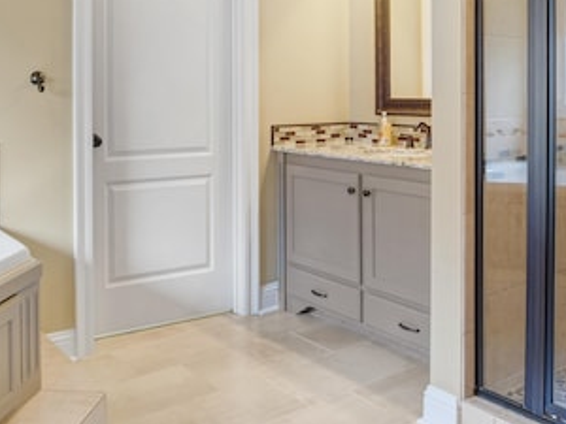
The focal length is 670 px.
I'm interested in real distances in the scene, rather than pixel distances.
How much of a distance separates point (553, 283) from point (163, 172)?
70.7 inches

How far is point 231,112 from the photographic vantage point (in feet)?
11.0

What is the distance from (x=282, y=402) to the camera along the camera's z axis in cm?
255

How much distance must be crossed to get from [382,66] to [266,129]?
27.3 inches

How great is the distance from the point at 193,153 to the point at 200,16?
69 centimetres

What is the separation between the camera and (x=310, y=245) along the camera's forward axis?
335 cm

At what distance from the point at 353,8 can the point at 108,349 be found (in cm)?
220

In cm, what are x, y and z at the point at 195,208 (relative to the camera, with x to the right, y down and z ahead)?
(-45, -2, 335)

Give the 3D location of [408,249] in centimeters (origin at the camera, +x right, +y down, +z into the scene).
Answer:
(52, 15, 286)

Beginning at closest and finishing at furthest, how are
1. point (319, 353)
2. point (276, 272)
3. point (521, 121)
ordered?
point (521, 121), point (319, 353), point (276, 272)

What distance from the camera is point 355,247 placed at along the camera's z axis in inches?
122

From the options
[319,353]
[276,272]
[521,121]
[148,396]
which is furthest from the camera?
[276,272]

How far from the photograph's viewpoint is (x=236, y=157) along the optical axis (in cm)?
338

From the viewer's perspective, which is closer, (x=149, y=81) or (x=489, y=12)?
(x=489, y=12)

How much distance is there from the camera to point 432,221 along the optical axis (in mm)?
2321

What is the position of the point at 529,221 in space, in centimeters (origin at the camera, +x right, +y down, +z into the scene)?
(77, 2, 217)

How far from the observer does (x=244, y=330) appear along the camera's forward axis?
3290mm

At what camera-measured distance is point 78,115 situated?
9.09 feet

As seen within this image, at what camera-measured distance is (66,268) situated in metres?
2.85

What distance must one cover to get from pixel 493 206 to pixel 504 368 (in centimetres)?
53

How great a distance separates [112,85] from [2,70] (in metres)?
0.53

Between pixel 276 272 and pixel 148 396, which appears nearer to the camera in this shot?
pixel 148 396
